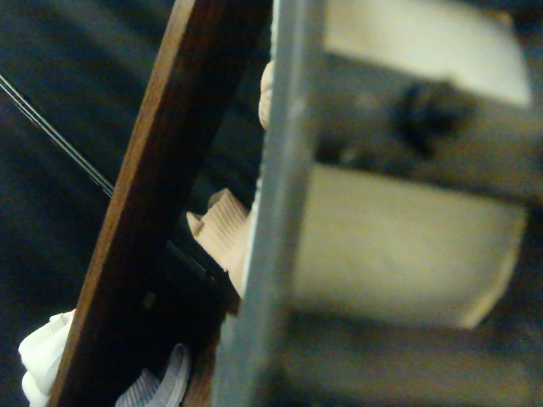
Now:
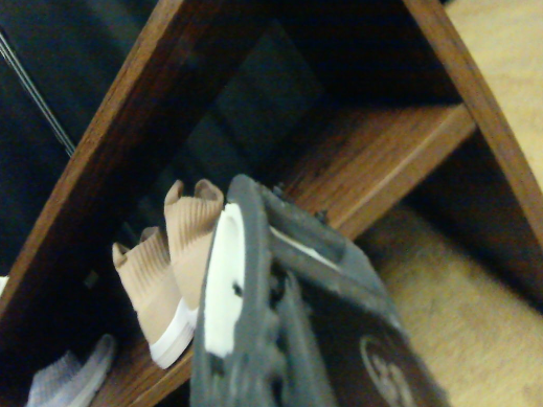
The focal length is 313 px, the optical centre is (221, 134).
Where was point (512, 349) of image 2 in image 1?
out of view
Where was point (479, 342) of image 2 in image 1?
out of view
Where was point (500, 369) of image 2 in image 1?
out of view
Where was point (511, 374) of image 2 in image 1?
out of view
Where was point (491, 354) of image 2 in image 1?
out of view
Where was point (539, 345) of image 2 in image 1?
out of view
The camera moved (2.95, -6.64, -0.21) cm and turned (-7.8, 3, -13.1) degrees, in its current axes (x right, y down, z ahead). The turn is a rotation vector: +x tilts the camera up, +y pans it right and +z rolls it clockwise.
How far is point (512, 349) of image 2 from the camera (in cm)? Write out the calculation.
Match in image 1: out of view, so can't triangulate
Depth ~ 17.9 cm
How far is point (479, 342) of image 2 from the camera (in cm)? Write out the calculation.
Match in image 1: out of view, so can't triangulate
Depth ~ 19.5 cm
